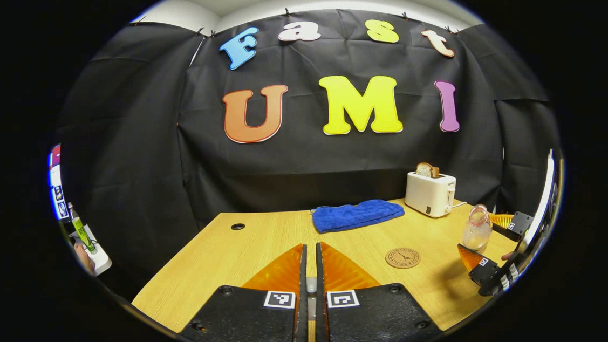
(1) 0.6 m: is the round coaster near 402,258 farther than that from the camera? Return a boolean.
Solution: false
(2) How far away does the wooden table near 228,257 sit from the point where this was shot, in m? Leave out the unit.
Solution: 0.371
(3) How far is the white toaster near 429,193 from where the picture was taken, in m? Leave out the unit.
Solution: 0.487
(4) camera to the folded blue towel near 357,217 longer than camera to the surface at 294,280? Return a boolean.
Solution: true
(5) Is the surface at 190,68 set back farther from the camera than the surface at 302,287? Return a boolean.
Solution: true
(6) From the viewpoint of this shot, is the surface at 374,236 under 0.3 m away? Return a boolean.
Solution: false
(7) What distance separates the surface at 234,68 from the camera, in m? Leave out the unit.
Solution: 0.685
